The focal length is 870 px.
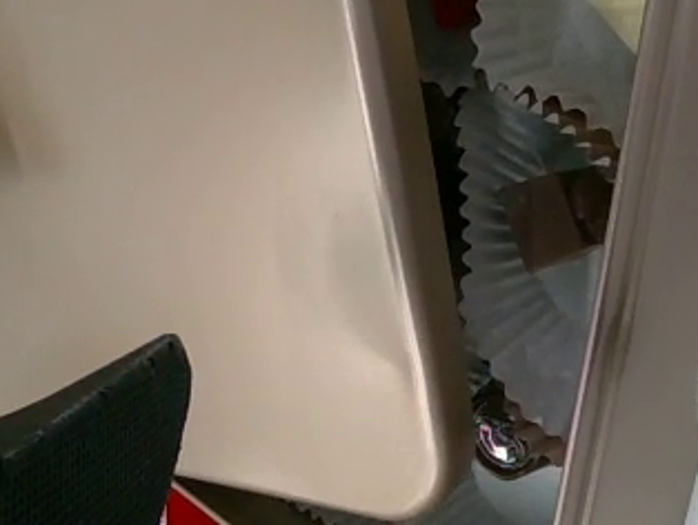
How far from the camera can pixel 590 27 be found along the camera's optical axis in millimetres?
177

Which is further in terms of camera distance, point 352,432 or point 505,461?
point 505,461

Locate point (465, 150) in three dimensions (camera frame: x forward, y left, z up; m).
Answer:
(0.193, -0.026, 0.025)

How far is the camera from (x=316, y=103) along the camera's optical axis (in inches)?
6.49

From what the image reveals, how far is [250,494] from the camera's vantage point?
0.268 m

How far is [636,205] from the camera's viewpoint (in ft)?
0.443

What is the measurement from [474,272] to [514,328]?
0.053ft

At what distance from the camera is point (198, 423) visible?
0.218 metres

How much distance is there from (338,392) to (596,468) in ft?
0.188

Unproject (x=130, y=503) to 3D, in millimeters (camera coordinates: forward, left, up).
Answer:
(131, 31, -35)

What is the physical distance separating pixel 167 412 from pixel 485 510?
119mm

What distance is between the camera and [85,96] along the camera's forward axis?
0.204 meters

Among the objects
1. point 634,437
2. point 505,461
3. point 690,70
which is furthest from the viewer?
point 505,461

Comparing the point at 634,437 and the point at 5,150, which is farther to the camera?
the point at 5,150

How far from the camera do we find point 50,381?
25.3 cm

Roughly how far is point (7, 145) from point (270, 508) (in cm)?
12.5

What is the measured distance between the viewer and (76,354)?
242 mm

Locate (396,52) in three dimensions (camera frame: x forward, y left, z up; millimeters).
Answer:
(160, -9, 38)

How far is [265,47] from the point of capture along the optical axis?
168 mm

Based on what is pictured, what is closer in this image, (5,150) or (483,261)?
(483,261)

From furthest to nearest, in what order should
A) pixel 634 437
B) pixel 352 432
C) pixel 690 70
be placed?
pixel 352 432
pixel 634 437
pixel 690 70

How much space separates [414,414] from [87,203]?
0.097m
